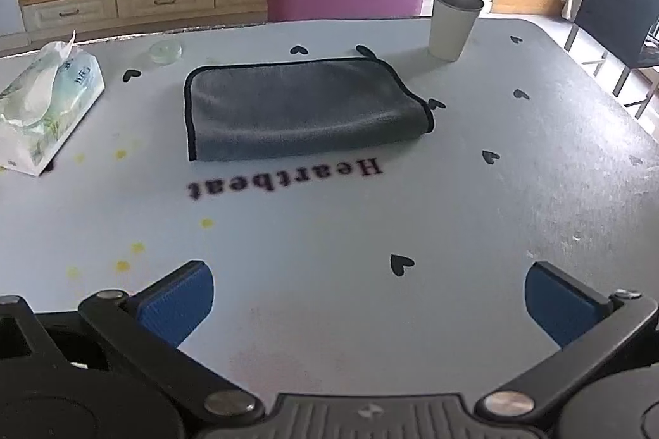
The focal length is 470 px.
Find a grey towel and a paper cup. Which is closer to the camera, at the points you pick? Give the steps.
Grey towel: pixel (287, 109), depth ≈ 59.2 cm
Paper cup: pixel (456, 9), depth ≈ 68.5 cm
Depths: 59.2 < 68.5
Answer: grey towel
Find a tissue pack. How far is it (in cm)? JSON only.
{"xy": [27, 123], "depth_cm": 42.7}
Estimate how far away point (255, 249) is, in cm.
44.7
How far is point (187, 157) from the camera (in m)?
0.519
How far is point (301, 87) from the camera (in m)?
0.633
